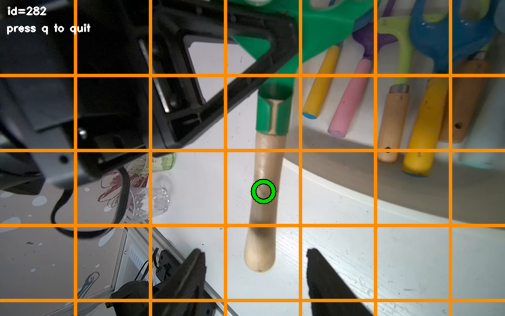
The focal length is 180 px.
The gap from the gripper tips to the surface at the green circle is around 3 centimeters.
